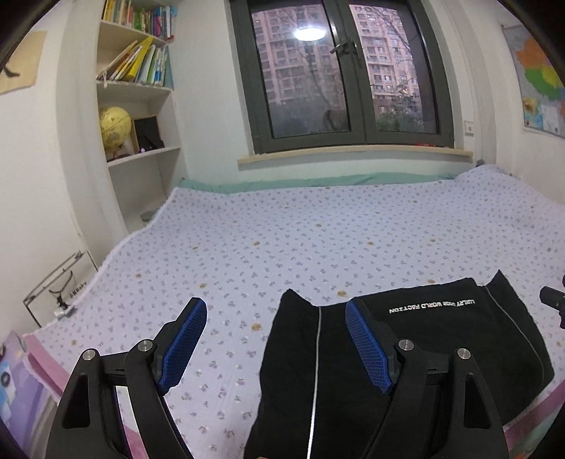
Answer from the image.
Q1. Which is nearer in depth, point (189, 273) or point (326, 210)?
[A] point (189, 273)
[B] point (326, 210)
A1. [A] point (189, 273)

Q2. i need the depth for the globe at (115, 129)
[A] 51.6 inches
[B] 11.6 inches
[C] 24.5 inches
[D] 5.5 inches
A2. [C] 24.5 inches

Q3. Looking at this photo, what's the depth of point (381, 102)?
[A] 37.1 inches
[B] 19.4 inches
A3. [A] 37.1 inches

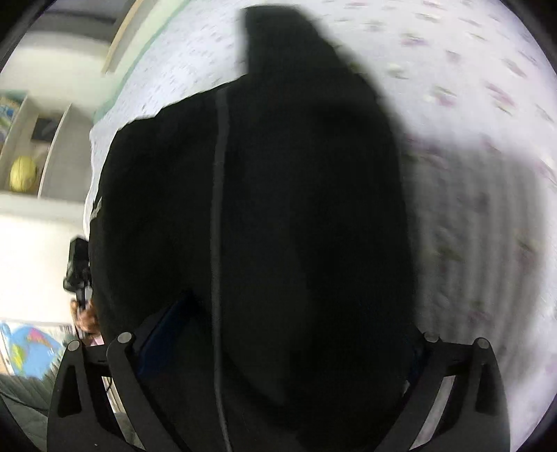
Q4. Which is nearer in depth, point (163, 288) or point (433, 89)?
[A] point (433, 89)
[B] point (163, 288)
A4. [A] point (433, 89)

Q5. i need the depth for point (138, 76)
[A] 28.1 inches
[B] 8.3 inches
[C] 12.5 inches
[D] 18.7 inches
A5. [D] 18.7 inches

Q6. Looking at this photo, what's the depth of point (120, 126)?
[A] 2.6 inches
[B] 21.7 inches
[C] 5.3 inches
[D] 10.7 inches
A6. [B] 21.7 inches

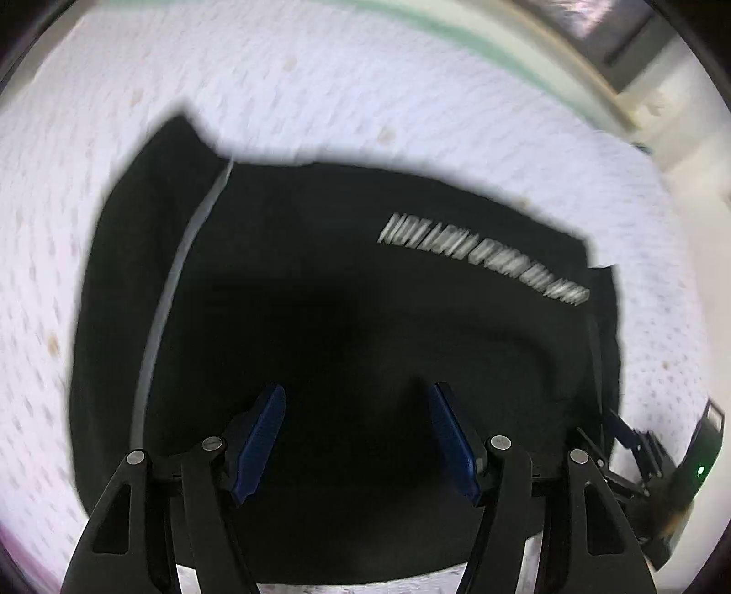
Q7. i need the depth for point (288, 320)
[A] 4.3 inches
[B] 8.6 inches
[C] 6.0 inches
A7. [C] 6.0 inches

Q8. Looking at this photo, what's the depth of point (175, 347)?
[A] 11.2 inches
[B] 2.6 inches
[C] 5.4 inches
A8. [C] 5.4 inches

